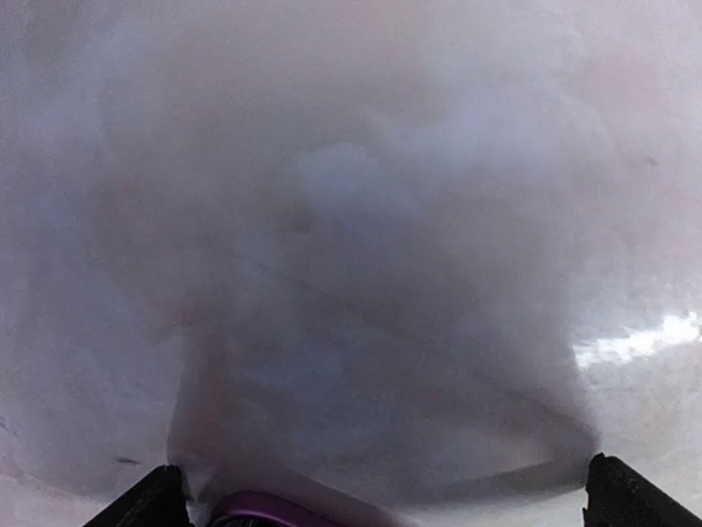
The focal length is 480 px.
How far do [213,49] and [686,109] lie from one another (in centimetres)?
8.7

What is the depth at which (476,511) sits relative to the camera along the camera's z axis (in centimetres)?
9.7

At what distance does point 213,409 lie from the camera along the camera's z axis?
0.092 meters

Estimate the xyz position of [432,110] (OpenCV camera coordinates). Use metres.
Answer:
(0.013, -0.025, 0.074)

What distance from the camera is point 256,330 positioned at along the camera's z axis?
86 millimetres

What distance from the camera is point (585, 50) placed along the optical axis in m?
0.070

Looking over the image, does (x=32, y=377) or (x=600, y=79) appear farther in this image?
(x=32, y=377)

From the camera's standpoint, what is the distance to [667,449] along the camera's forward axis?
9.2 cm

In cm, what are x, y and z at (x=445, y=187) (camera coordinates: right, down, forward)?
(1.6, -1.3, 7.8)

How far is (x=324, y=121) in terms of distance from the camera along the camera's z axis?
76mm

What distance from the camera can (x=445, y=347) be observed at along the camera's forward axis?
8.6 cm

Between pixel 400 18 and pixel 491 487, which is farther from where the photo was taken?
pixel 491 487

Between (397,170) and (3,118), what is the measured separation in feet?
0.265

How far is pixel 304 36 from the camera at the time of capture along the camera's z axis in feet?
0.235

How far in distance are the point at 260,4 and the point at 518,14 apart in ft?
0.142

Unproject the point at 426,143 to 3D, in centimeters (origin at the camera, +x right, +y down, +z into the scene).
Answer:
(1.2, -2.0, 7.6)

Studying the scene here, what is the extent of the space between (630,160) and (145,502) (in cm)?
11.2

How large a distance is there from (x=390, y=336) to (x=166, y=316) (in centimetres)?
4.3

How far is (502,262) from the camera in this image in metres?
0.081

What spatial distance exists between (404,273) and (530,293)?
0.024 m
